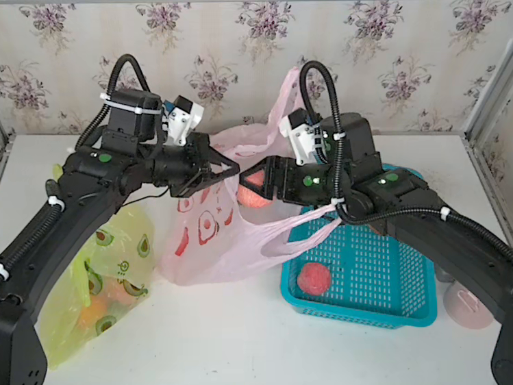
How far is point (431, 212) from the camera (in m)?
0.58
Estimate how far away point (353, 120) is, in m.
0.67
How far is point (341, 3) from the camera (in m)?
1.03
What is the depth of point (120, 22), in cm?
104.1
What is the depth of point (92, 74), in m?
1.13
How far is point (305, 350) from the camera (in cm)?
89.0
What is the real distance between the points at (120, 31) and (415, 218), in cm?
74.3
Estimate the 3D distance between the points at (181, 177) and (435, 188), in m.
0.67
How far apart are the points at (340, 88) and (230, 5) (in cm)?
32.8
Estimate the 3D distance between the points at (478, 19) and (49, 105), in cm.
96.8
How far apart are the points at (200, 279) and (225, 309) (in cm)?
15.2
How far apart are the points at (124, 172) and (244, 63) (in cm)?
59.7
